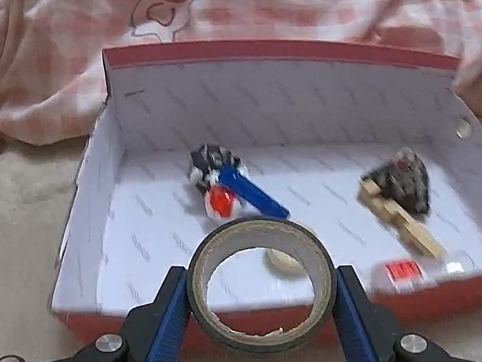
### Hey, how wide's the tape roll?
4.7 centimeters

